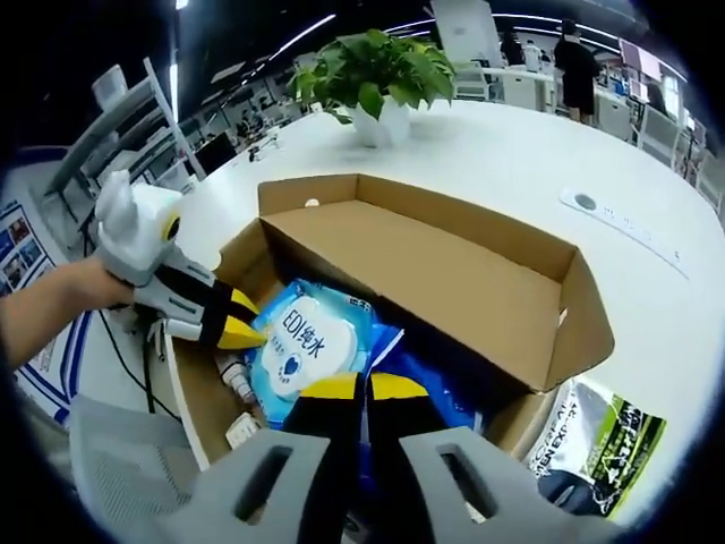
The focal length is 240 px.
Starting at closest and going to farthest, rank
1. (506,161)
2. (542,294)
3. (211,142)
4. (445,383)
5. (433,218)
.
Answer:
(445,383) → (542,294) → (433,218) → (506,161) → (211,142)

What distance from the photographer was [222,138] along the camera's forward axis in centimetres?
202.1

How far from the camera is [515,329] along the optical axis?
0.368ft

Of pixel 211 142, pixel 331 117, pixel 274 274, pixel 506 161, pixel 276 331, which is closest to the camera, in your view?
pixel 276 331

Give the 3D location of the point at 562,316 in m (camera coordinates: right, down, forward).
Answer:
(0.134, 0.033, 0.117)

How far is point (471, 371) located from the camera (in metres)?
0.107

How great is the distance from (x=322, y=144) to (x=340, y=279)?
0.680 m

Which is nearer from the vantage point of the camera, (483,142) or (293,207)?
(293,207)

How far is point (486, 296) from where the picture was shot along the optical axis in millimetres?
142

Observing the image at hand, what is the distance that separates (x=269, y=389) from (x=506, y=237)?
0.252m

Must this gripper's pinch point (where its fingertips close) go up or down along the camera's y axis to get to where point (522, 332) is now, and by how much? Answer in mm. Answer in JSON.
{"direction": "up", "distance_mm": 19}

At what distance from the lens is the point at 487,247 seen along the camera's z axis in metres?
0.222

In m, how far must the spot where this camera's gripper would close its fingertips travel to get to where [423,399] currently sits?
0.049

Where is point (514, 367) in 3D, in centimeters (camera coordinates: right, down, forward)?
(7.0, 4.6, 8.7)

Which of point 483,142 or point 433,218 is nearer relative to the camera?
point 433,218

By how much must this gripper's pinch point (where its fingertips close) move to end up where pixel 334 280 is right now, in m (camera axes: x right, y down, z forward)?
(-0.033, -0.046, 0.050)

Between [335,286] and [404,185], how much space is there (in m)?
0.165

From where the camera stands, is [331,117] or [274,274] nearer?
[274,274]

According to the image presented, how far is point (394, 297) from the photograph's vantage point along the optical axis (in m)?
0.132

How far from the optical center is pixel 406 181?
0.381 metres

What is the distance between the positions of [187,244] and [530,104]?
10.412 feet

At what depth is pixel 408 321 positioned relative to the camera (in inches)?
5.02

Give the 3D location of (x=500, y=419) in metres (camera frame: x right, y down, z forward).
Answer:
(0.069, 0.077, 0.088)

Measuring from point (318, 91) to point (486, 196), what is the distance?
1.309ft

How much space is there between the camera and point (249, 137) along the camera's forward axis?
4597 mm

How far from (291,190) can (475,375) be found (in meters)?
0.267

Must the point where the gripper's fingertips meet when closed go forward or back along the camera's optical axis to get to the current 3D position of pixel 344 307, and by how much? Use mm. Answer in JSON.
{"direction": "forward", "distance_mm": 39}
